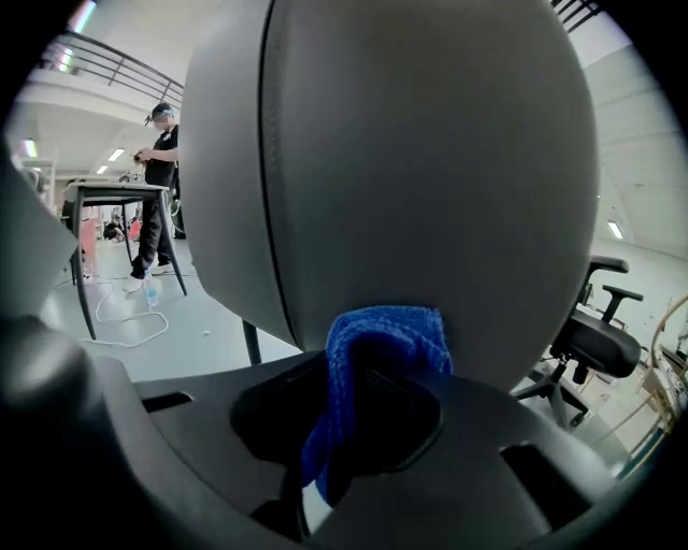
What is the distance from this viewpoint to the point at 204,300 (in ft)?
3.177

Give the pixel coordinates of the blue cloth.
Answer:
(378,349)

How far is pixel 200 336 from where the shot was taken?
26.41 inches
